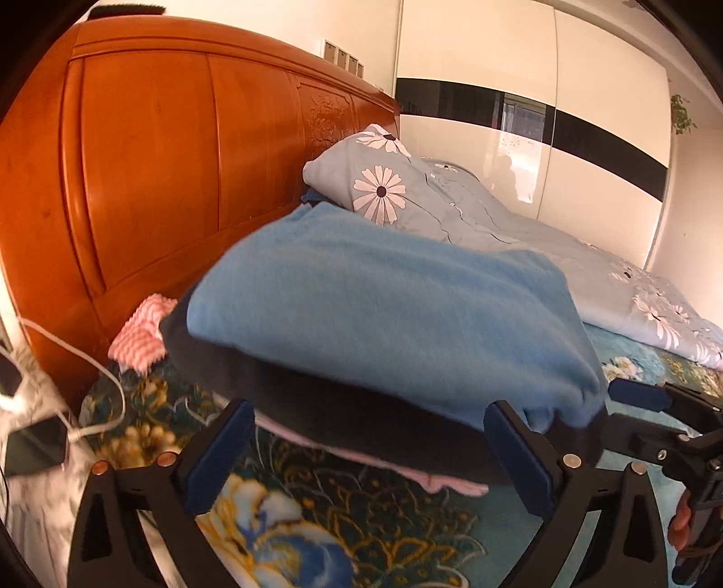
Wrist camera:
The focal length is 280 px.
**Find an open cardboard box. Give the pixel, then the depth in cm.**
I can't spot any open cardboard box.

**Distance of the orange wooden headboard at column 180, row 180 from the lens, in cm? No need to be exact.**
Maybe 35 cm.

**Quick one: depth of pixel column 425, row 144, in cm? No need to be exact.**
About 154 cm from the camera.

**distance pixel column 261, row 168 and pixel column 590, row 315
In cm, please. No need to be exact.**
~85 cm

